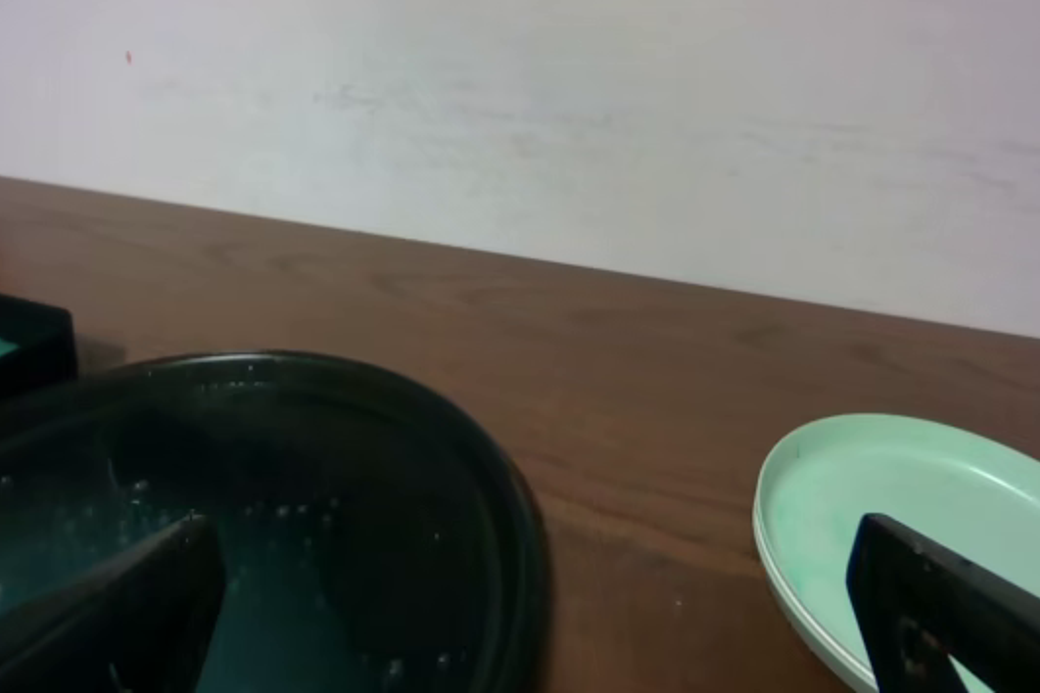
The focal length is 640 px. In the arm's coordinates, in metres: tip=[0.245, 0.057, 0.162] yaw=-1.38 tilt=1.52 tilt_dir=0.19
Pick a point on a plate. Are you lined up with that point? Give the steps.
Plate: pixel (911, 468)
Spot straight below the gripper: below the picture
Gap right in the picture ~ 0.212 m
Gap up in the picture ~ 0.207 m
Picture right, in the arm's axes = (cos(yaw), sin(yaw)) = (cos(-1.38), sin(-1.38)) = (0.190, -0.982)
Picture up, in the arm's axes = (-sin(yaw), cos(yaw)) = (0.982, 0.190)
Move = gap right * picture right + gap up * picture up = 0.212 * (0.190, -0.982) + 0.207 * (0.982, 0.190) = (0.244, -0.169) m
Goal = tip + move = (0.245, 0.057) + (0.244, -0.169) = (0.489, -0.112) m
Distance to move = sqrt(0.244**2 + (-0.169)**2) = 0.297 m
Lined up (within 0.02 m)? 0.297 >= 0.02, so no
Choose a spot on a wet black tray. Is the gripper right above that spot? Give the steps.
Wet black tray: pixel (359, 490)
Spot straight below the gripper: below the picture
Gap right in the picture ~ -0.091 m
Gap up in the picture ~ 0.198 m
Picture right, in the arm's axes = (cos(yaw), sin(yaw)) = (cos(-1.38), sin(-1.38)) = (0.190, -0.982)
Picture up, in the arm's axes = (-sin(yaw), cos(yaw)) = (0.982, 0.190)
Move = gap right * picture right + gap up * picture up = -0.091 * (0.190, -0.982) + 0.198 * (0.982, 0.190) = (0.177, 0.127) m
Goal = tip + move = (0.245, 0.057) + (0.177, 0.127) = (0.422, 0.184) m
Distance to move = sqrt(0.177**2 + 0.127**2) = 0.218 m
Lined up (within 0.02 m)? 0.218 >= 0.02, so no
